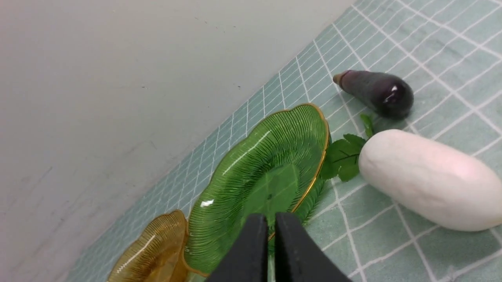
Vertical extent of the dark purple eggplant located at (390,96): 0.04 m
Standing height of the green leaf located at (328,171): 0.03 m
